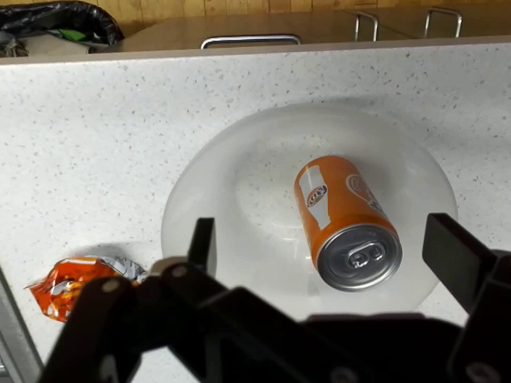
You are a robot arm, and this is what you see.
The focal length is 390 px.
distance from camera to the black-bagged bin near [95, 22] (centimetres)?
Roughly 64.4 centimetres
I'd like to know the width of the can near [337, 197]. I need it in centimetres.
Roughly 5.5 centimetres
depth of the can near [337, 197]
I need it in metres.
Roughly 0.262 metres
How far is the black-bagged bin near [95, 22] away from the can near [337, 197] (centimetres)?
Roughly 56.8 centimetres
